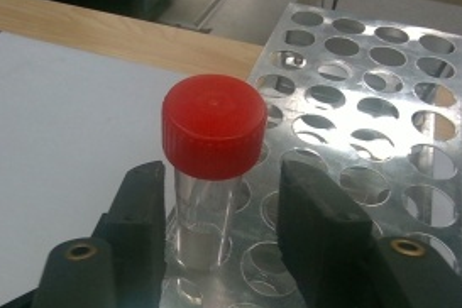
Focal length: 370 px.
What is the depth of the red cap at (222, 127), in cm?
7.0
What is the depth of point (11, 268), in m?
0.20
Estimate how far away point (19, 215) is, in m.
0.22
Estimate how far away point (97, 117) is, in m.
0.27
